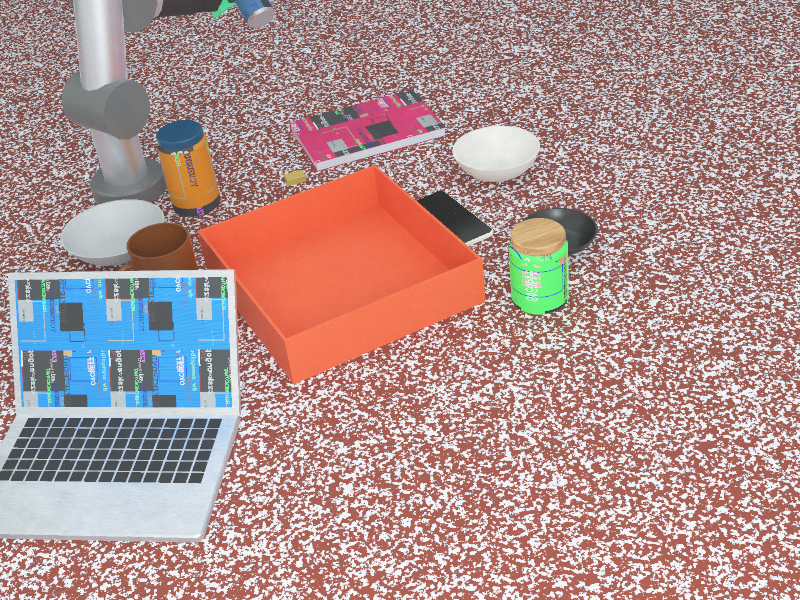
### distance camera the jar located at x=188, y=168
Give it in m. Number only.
1.84

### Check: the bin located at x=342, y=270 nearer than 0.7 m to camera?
No

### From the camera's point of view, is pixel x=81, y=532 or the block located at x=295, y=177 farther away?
block located at x=295, y=177

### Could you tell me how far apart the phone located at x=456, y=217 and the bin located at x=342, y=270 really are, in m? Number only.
0.21

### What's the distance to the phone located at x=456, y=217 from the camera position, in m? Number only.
1.81

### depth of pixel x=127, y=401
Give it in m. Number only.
1.51

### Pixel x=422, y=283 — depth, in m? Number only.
1.57

